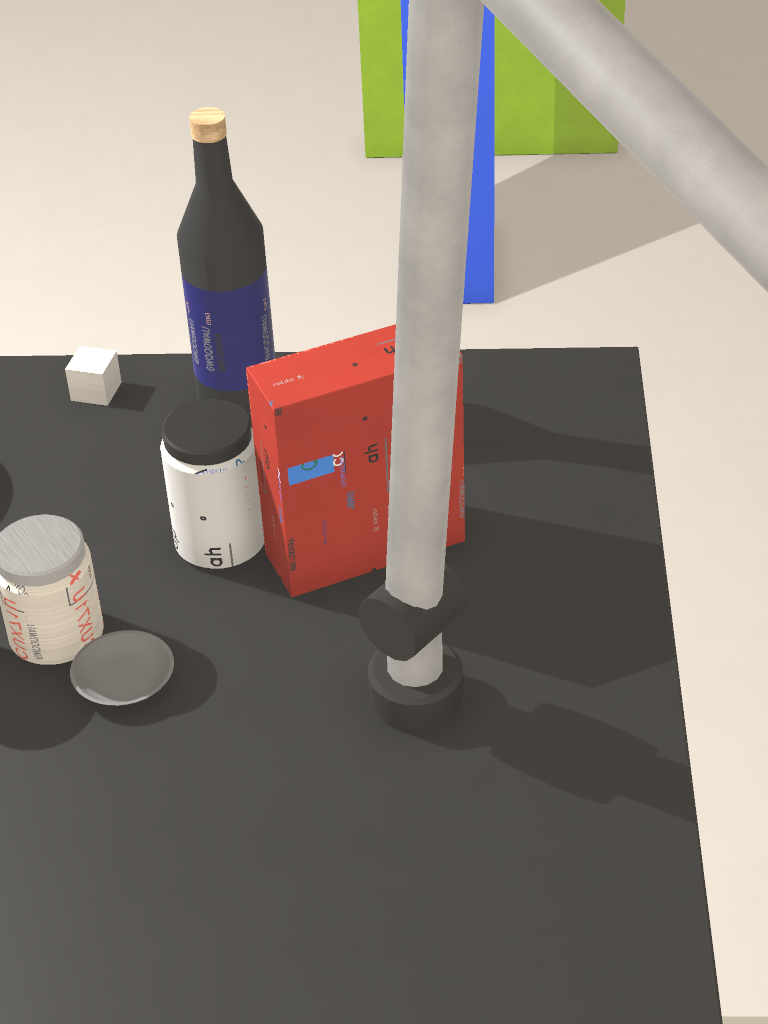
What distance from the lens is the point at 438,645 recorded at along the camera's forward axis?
144.8cm

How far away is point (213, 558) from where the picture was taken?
1.61 m

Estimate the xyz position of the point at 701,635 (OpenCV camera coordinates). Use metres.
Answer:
(0.460, 0.179, 2.768)

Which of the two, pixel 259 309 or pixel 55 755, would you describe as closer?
pixel 55 755

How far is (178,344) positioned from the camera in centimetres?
335.3

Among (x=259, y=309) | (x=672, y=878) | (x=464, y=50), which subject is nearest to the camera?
(x=464, y=50)

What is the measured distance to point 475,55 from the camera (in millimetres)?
1093

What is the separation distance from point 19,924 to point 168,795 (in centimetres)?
15.0

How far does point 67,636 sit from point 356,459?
270 millimetres

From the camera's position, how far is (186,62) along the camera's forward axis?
13.539 ft

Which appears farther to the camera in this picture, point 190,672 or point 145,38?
point 145,38

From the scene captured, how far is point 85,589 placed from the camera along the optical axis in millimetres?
1511

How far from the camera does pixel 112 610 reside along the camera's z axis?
1.59 metres

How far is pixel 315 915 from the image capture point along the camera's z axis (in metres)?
1.35

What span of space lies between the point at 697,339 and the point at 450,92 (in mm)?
2264

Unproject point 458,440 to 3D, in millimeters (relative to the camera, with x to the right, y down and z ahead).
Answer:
(61, -58, 1560)

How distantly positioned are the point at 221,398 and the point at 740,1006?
3.474 feet
